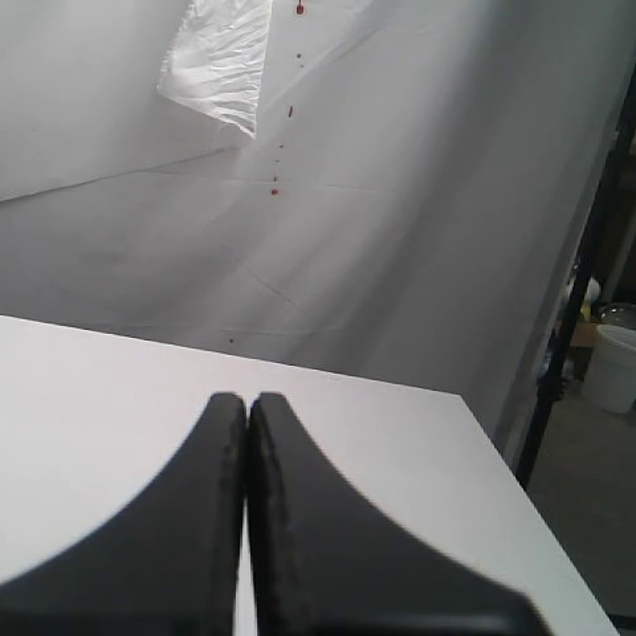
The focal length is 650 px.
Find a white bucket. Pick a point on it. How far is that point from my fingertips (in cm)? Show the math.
Where the fingertips would meet: pixel (248, 475), depth: about 12.0 cm
White bucket: pixel (623, 365), depth: about 184.6 cm
Forward = object depth - fingertip depth = 184.6 - 12.0 = 172.6 cm
Right of the fingertips: about 107.2 cm
Down from the fingertips: about 17.1 cm
Total distance = sqrt(forward^2 + right^2 + down^2) = sqrt(172.6^2 + 107.2^2 + 17.1^2) = 203.9 cm
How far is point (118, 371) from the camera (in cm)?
62.7
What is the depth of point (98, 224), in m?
0.943
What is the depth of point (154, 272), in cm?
97.0
